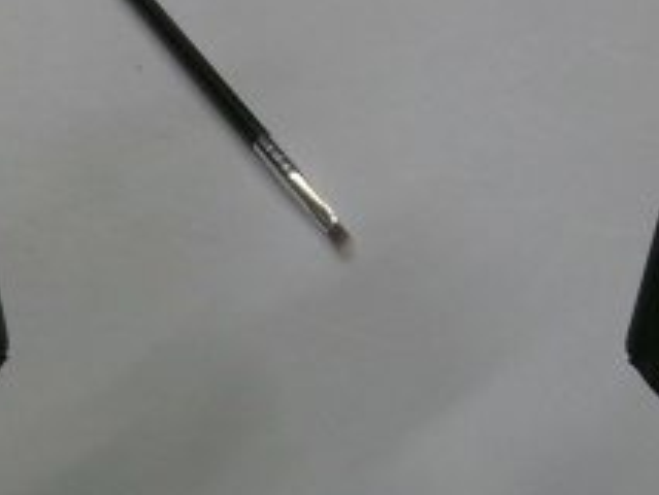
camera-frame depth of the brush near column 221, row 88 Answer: Roughly 185 mm.
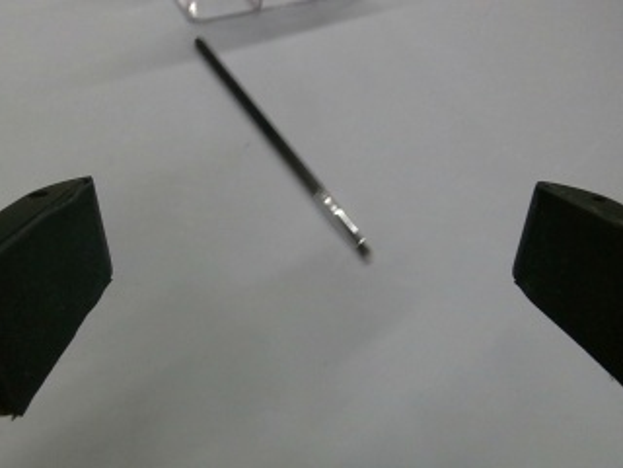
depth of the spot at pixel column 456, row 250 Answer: Roughly 193 mm.
